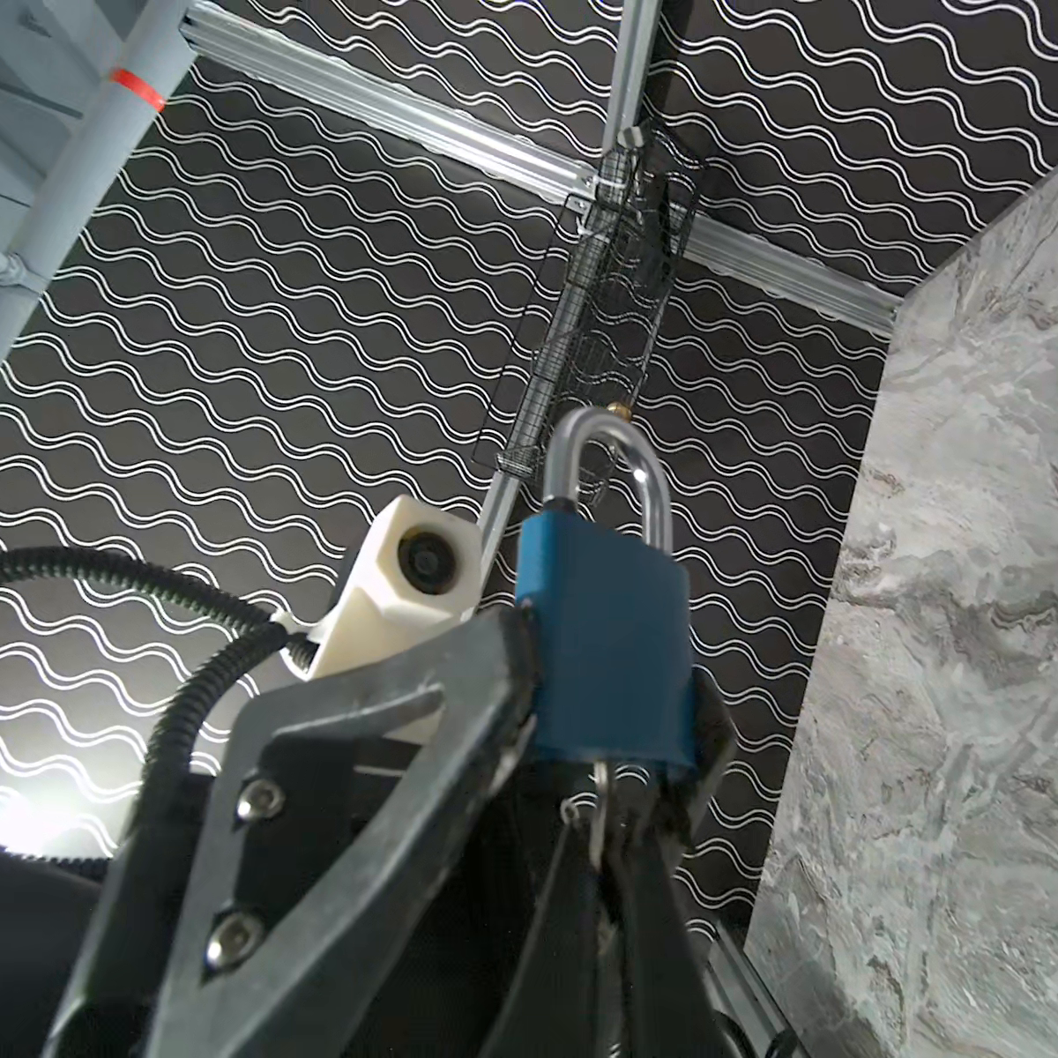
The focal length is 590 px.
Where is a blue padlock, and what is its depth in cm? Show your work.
Location: (602, 582)
Edge pixels: (589, 408), (613, 760)
Span in the image = √((613 − 589)² + (760 − 408)²) = 353 px
Physical span ≈ 5.7 cm
Depth = focal length × physical span / span in the image = 590 × 5.7 / 353 = 9.5 cm
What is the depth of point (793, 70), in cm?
56.1
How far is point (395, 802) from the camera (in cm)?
8.4
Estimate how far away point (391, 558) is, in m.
0.173
